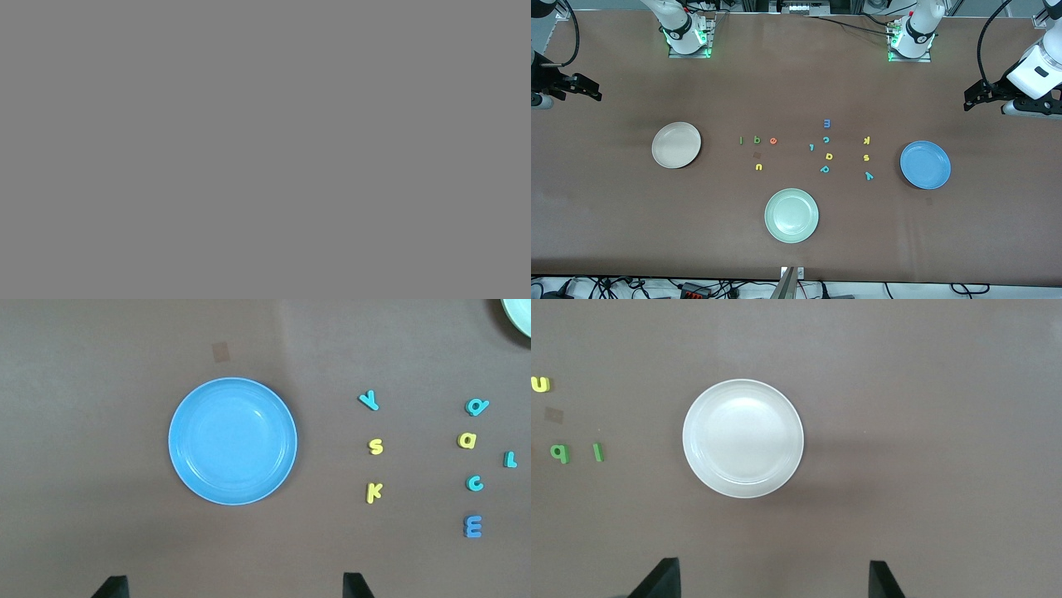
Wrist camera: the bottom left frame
In the wrist camera's image, what's the vertical gap between the blue plate near (233, 441) and the gripper's pointing direction in inches? Format: JSON Count down as positive.
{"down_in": -1.2}
Tell me whether the jaws would still fall short of the blue plate near (233, 441) once pushed 20 inches along their axis. Format: JSON
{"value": false}
